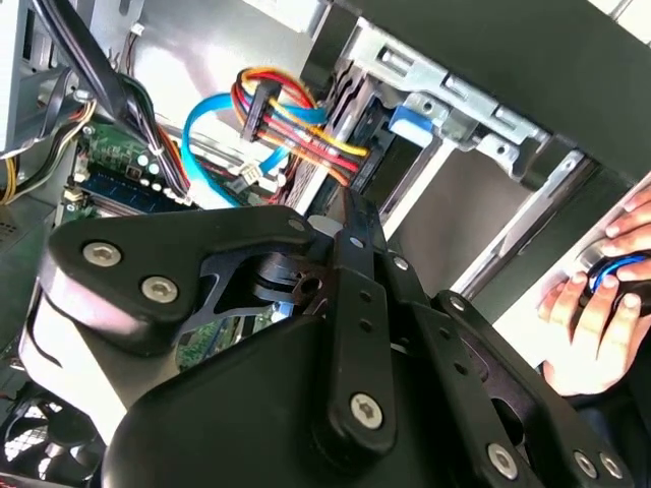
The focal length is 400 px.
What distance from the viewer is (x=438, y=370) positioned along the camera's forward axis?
81 millimetres

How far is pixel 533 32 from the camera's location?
124 mm

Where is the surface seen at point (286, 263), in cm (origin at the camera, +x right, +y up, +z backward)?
(-1.0, -0.6, -11.1)

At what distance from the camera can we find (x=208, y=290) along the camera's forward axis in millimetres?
95

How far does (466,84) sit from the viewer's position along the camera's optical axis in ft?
0.447

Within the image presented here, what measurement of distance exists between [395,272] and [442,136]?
70 mm

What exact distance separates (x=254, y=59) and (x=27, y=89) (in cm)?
14.1

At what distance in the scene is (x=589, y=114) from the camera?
0.137 meters

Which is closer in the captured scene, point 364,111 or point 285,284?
point 285,284

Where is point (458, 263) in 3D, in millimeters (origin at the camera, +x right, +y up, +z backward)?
(76, -12, -228)

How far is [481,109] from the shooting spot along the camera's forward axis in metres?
0.141

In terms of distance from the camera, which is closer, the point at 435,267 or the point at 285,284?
the point at 285,284

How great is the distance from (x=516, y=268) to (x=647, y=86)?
7.9 centimetres

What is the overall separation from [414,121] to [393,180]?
2.9 cm

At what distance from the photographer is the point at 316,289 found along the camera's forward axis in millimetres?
112

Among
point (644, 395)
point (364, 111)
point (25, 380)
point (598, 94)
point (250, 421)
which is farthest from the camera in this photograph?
point (644, 395)

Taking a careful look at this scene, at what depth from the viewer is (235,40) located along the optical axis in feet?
0.920

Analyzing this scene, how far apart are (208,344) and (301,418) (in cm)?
38.3

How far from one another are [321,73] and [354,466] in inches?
4.52

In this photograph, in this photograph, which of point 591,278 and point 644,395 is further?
point 644,395

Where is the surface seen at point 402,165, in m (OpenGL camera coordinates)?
(0.033, 0.032, -0.170)

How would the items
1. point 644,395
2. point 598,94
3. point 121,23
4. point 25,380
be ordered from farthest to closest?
point 644,395
point 25,380
point 121,23
point 598,94

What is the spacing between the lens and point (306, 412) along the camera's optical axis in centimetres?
6.7
